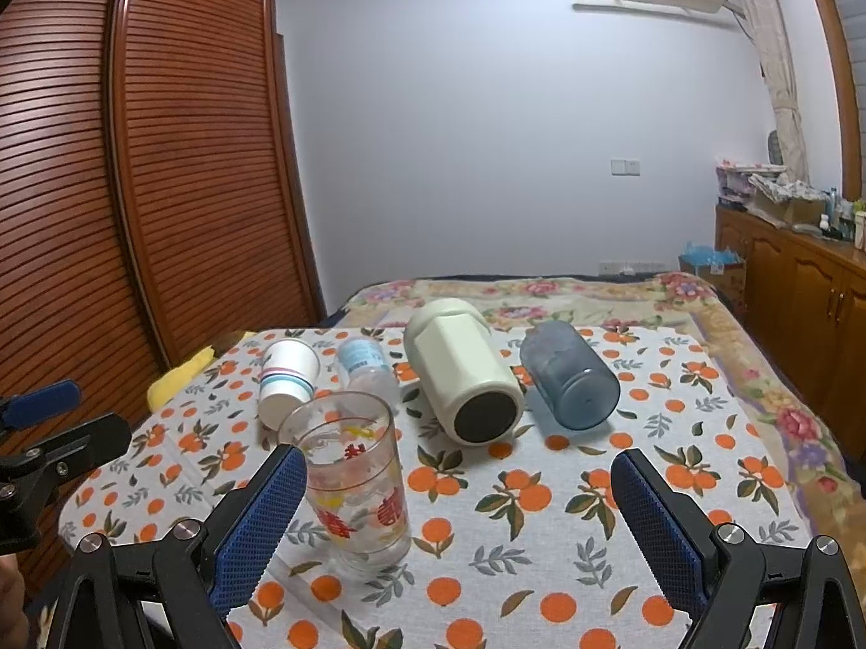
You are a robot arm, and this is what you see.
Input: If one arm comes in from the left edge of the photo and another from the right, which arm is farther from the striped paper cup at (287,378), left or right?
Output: Right
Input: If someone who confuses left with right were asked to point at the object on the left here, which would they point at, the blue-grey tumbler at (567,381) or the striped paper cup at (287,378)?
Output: The blue-grey tumbler
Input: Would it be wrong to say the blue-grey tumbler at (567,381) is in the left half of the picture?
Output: Yes
